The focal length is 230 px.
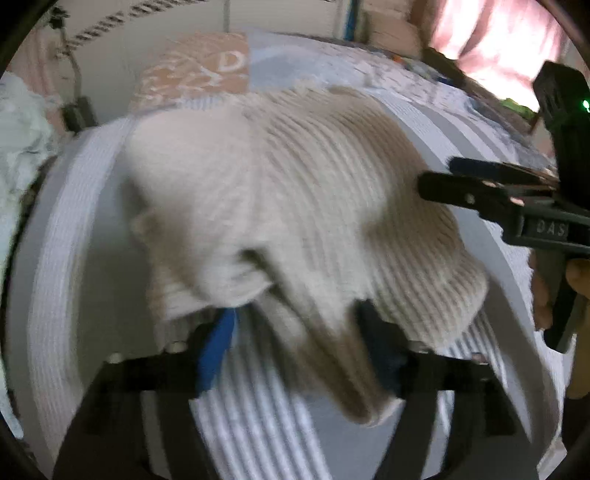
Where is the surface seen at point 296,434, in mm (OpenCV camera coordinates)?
(1, 116, 102)

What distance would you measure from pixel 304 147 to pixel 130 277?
0.159 meters

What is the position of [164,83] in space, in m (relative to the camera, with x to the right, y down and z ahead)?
(-0.612, -0.747, 0.731)

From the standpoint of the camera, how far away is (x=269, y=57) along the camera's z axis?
31.93 inches

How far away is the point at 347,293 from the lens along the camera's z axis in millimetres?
112

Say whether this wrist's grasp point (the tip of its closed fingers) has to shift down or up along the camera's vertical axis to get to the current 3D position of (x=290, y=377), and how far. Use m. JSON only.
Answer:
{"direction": "down", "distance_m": 0.047}

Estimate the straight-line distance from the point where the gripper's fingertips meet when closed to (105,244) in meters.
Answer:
0.177

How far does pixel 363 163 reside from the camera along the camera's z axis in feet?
0.416

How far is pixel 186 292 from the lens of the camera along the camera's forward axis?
98 mm

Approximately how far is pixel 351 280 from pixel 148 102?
3.519 ft

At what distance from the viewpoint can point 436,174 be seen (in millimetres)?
113

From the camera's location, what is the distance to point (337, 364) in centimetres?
9.8

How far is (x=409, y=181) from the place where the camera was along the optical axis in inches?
5.19

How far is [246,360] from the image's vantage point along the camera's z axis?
0.410 ft

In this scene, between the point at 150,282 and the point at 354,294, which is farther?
the point at 150,282

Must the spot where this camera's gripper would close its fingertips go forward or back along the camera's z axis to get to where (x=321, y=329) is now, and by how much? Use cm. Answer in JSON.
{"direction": "back", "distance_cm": 2.7}

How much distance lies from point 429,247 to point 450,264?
19 mm

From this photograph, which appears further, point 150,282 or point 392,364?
point 150,282

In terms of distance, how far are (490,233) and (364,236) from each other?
21.0 cm

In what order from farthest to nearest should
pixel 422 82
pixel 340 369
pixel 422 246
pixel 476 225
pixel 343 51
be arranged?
pixel 343 51, pixel 422 82, pixel 476 225, pixel 422 246, pixel 340 369

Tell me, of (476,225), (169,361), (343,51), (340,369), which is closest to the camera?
(169,361)

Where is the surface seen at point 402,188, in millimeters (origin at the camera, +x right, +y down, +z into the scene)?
(68, -34, 130)

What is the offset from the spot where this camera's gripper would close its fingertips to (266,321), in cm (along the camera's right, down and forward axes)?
(-1.9, 1.6, 0.9)

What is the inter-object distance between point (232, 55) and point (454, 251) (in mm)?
1216

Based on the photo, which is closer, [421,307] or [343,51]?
[421,307]

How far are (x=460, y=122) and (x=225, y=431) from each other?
2.250 feet

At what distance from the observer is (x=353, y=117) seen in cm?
14.2
